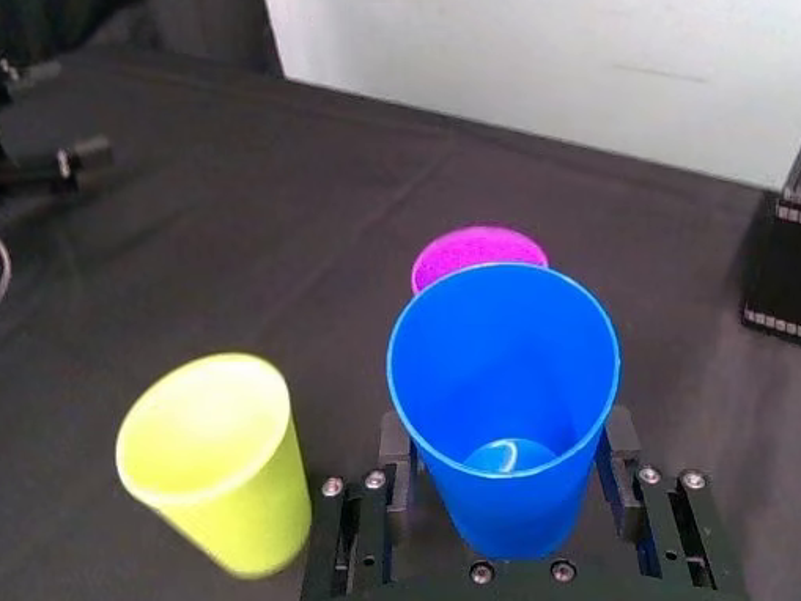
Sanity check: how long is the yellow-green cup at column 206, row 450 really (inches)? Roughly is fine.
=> 4 inches.
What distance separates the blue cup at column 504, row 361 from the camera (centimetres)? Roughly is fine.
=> 19 centimetres.
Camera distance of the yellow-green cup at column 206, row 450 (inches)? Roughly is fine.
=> 10 inches.
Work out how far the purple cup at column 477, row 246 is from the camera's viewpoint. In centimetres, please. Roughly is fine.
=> 32 centimetres.
